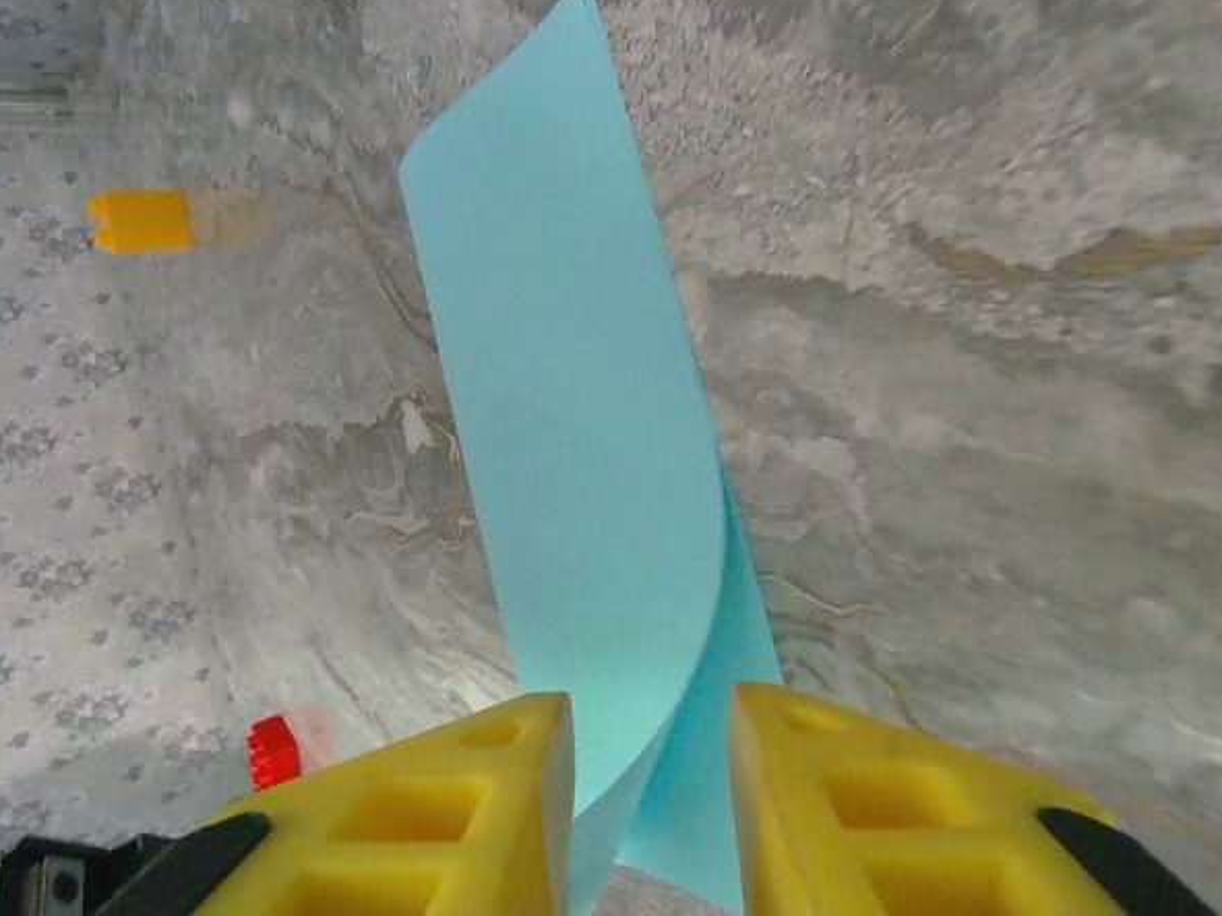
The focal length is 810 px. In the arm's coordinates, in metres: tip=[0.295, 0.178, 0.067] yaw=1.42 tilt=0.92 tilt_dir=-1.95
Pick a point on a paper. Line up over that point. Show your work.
Paper: pixel (611, 528)
Spot straight below the gripper: (922, 589)
Gap right in the image ≈ -0.079 m
Gap up in the image ≈ -0.013 m, ignoring height (the point only appears above the landing spot because of the viewpoint)
Image right, in the arm's axes = (cos(yaw), sin(yaw)) = (cos(1.42), sin(1.42)) = (0.150, 0.989)
Image up, in the arm's axes = (-sin(yaw), cos(yaw)) = (-0.989, 0.150)
Move = gap right × image right + gap up × image up = -0.079 × (0.150, 0.989) + (-0.013) × (-0.989, 0.150) = (0.001, -0.080) m
Goal = tip + move = (0.295, 0.178) + (0.001, -0.080) = (0.296, 0.098) m
Length of the move = √(0.001² + (-0.080)²) = 0.080 m
Lined up before the move (within 0.02 m)? 0.080 ≥ 0.02, so no
